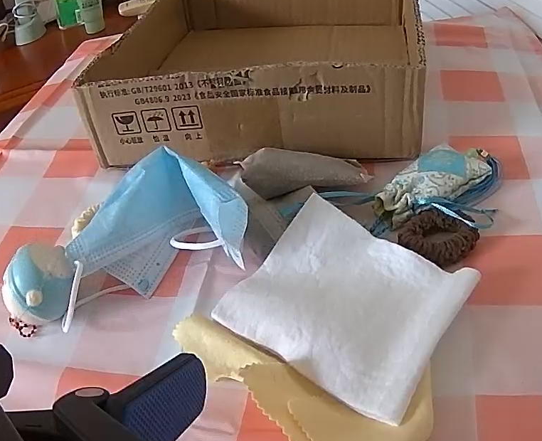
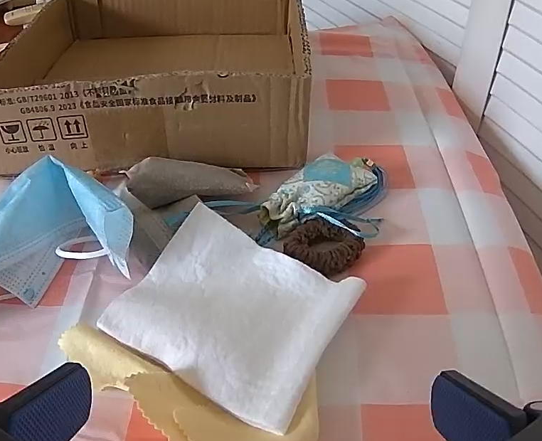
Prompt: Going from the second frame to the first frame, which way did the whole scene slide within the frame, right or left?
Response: right

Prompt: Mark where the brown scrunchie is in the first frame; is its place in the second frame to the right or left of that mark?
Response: left

